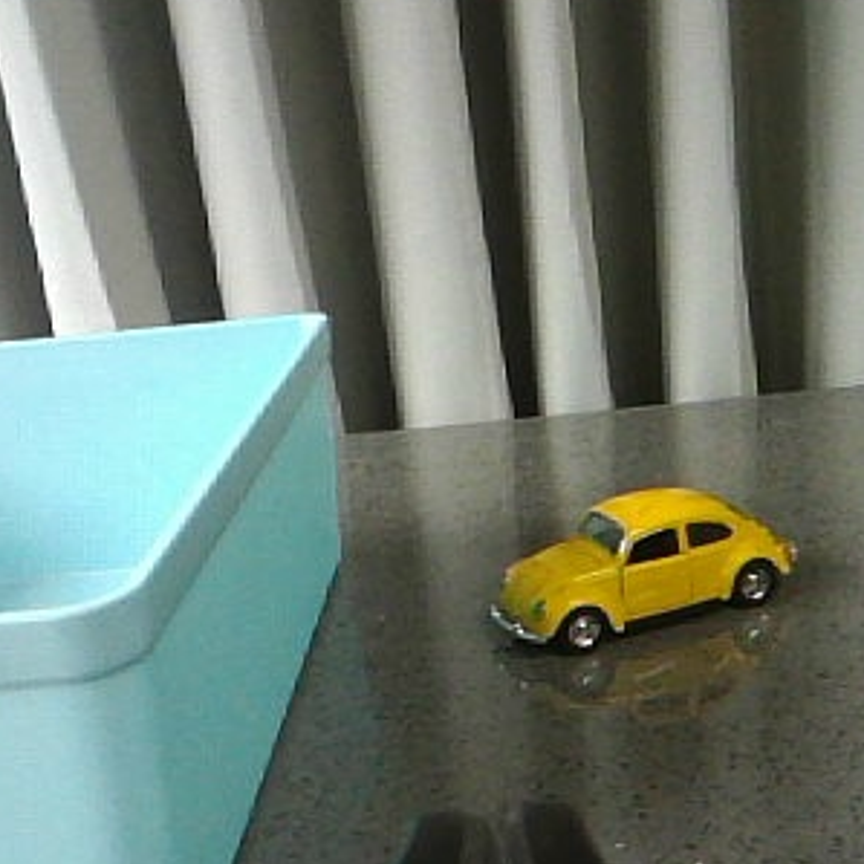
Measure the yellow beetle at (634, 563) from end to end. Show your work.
Physical size ≈ 10.0 cm
Endpoints: (498, 600), (766, 528)
Size in the image = √((766 - 498)² + (600 - 528)²) = 278 px
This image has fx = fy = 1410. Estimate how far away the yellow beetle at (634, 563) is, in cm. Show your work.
Distance = focal length × physical size / size in the image = 1410 × 10.0 / 278 = 50.7 cm
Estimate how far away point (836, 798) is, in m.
0.383
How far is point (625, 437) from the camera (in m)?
0.731
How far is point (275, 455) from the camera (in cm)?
45.2
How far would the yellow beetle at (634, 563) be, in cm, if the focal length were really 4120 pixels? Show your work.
Distance = focal length × physical size / size in the image = 4120 × 10.0 / 278 = 148.2 cm
